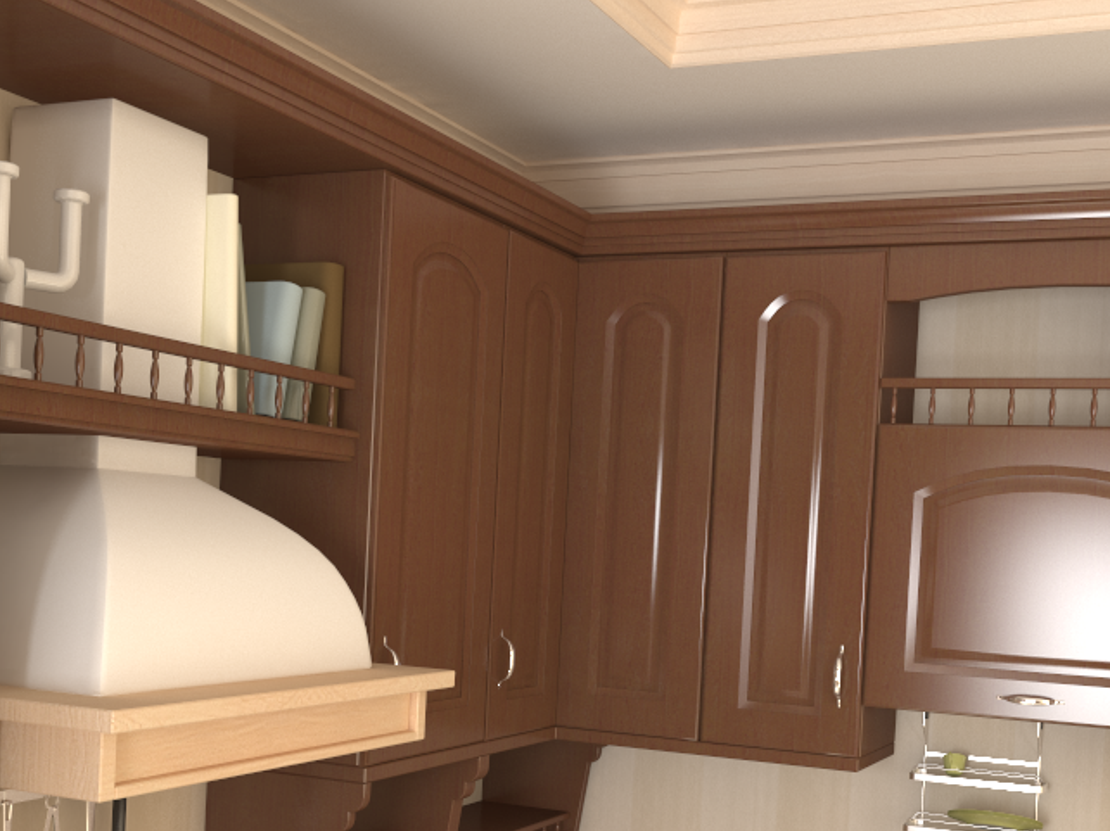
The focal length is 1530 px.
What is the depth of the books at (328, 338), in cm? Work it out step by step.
Edges: (315, 261), (314, 424)
Real size: about 25.6 cm
Size in the image = sqrt((315 - 314)^2 + (424 - 261)^2) = 163 px
Depth = focal length * real size / size in the image = 1530 * 25.6 / 163 = 240.3 cm
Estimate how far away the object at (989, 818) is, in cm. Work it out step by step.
Edges: (947, 814), (1041, 824)
Real size: about 17.7 cm
Size in the image = sqrt((1041 - 947)^2 + (824 - 814)^2) = 95 px
Depth = focal length * real size / size in the image = 1530 * 17.7 / 95 = 285.1 cm
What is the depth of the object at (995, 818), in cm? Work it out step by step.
Edges: (947, 813), (1041, 824)
Real size: about 17.7 cm
Size in the image = sqrt((1041 - 947)^2 + (824 - 813)^2) = 95 px
Depth = focal length * real size / size in the image = 1530 * 17.7 / 95 = 285.1 cm
